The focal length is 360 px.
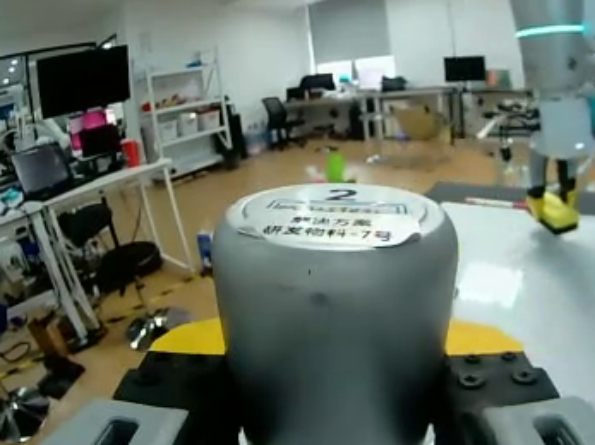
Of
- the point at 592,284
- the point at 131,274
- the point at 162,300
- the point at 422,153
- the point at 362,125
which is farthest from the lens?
the point at 362,125

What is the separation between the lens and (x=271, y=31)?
5.30m

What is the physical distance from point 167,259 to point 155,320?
2.422 feet

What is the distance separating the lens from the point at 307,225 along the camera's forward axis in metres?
0.07

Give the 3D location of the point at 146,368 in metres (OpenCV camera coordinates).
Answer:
(-0.038, 0.037, 0.079)

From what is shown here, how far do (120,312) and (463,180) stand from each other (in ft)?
9.90

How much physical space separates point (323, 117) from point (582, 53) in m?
5.49

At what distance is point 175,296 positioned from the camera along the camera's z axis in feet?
6.68

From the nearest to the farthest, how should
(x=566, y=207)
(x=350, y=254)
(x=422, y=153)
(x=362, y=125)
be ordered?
(x=350, y=254) < (x=566, y=207) < (x=422, y=153) < (x=362, y=125)

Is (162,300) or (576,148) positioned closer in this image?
(576,148)

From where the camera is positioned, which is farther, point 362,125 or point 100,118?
point 362,125

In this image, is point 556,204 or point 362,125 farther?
point 362,125

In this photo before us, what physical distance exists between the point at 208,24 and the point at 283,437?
5550 millimetres

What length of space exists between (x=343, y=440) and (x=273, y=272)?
44 mm

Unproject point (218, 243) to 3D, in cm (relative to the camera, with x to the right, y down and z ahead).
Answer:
(-1.6, 0.5, 7.5)

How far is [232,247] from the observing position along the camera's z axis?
7.1 cm

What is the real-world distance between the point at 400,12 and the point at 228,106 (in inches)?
115.38

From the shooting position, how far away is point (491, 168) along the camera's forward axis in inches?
131.61

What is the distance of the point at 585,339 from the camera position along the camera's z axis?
29.2cm

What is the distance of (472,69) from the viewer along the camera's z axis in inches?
158.08

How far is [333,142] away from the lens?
17.767 feet

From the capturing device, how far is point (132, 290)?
2153 millimetres

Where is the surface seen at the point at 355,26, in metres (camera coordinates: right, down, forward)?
(0.872, -3.083, 5.081)
